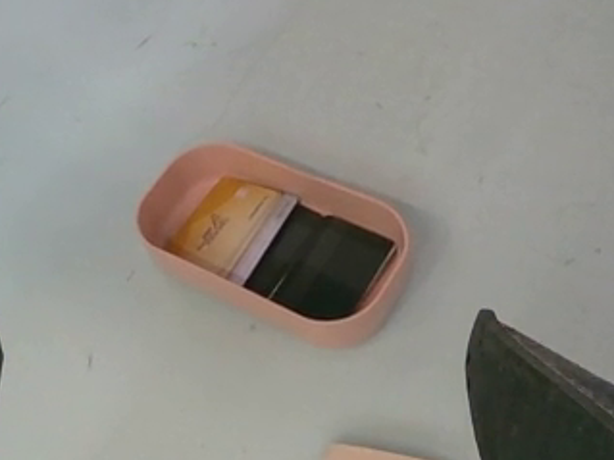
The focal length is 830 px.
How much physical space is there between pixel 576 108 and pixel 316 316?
25.6 centimetres

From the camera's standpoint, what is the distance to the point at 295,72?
0.696 m

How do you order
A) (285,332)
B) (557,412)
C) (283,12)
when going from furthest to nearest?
(283,12)
(285,332)
(557,412)

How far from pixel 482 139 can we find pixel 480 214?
6.9 cm

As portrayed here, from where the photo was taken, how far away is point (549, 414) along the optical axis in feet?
0.372

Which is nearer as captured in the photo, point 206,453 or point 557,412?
point 557,412

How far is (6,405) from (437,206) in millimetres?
331

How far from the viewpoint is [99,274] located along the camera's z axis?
605 millimetres

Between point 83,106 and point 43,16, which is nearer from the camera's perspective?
point 83,106

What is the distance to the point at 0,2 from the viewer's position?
0.813m

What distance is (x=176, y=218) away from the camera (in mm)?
608

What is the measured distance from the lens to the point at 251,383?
0.539m

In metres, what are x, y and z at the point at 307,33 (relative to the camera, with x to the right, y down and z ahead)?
(-0.002, -0.169, 0.720)

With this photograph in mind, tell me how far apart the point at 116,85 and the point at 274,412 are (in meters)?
0.343

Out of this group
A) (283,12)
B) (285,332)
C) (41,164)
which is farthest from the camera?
(283,12)

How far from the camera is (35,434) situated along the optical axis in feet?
1.766

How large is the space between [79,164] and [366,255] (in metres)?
0.258

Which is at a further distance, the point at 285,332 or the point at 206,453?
the point at 285,332

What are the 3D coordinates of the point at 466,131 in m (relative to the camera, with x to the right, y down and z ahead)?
(0.118, -0.073, 0.634)

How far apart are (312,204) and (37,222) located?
222mm

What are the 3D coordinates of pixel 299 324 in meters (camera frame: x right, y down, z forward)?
(-0.006, 0.061, 0.536)

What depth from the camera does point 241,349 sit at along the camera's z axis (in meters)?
0.554

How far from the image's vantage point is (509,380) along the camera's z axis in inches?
5.12
